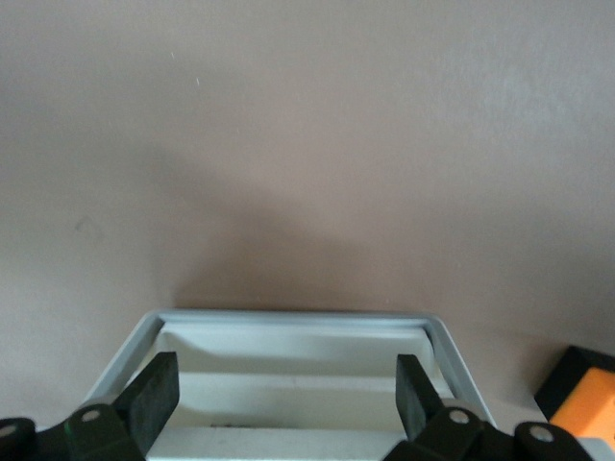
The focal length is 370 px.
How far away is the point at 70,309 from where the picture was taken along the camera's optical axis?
0.383 meters

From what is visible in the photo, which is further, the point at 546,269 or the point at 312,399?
the point at 546,269

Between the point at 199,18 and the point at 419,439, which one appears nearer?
the point at 419,439

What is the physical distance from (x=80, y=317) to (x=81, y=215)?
118 millimetres

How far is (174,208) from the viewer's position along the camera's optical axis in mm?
331

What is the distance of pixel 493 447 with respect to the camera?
100 millimetres

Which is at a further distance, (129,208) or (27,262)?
(27,262)

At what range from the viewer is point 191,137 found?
306 millimetres

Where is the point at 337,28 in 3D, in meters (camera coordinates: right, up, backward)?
(0.020, 0.149, -0.268)

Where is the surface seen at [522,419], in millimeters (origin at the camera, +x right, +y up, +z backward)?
(232, -202, -404)

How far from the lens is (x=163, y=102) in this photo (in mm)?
296

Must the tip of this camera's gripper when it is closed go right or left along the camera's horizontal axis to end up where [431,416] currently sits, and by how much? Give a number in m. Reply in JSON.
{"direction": "right", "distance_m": 0.047}

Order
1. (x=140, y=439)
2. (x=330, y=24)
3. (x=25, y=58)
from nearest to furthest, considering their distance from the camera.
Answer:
(x=140, y=439), (x=330, y=24), (x=25, y=58)

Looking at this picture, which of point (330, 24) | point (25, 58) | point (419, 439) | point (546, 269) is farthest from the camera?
point (546, 269)

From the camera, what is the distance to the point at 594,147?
0.950ft

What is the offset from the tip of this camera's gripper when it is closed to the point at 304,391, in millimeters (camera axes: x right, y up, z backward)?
(5, -59, -122)

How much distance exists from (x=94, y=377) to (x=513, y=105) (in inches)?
19.53

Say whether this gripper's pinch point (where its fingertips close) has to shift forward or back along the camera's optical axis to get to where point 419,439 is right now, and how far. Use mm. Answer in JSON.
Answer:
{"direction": "back", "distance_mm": 72}

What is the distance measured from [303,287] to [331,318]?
0.039 m

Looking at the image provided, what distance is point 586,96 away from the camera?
10.85 inches

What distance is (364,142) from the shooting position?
0.299 metres

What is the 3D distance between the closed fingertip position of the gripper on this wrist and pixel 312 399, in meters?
0.143

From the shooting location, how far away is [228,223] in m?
0.334

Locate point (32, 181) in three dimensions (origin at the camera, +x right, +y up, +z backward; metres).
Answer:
(-0.249, 0.047, -0.330)

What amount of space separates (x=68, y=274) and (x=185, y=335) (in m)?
0.135

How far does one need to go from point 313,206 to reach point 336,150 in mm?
52
